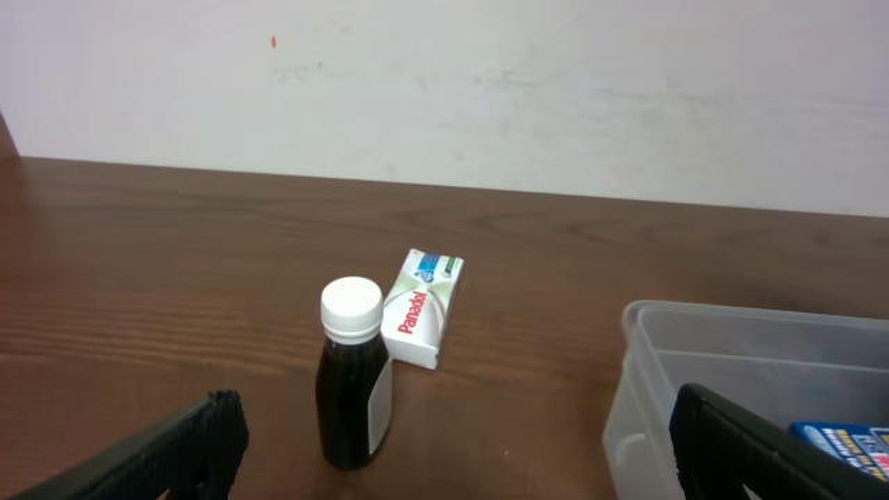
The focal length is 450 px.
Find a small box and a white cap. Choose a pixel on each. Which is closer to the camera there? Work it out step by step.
Small box: at (418, 304), depth ≈ 34.8 cm
White cap: at (350, 296), depth ≈ 21.8 cm
Depths: 21.8 < 34.8
Answer: white cap
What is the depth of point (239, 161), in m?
0.605
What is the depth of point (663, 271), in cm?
47.7
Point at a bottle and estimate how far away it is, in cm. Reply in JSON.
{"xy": [353, 382], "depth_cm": 22.4}
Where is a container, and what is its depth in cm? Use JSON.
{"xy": [795, 363], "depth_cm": 26.5}
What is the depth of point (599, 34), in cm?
51.3
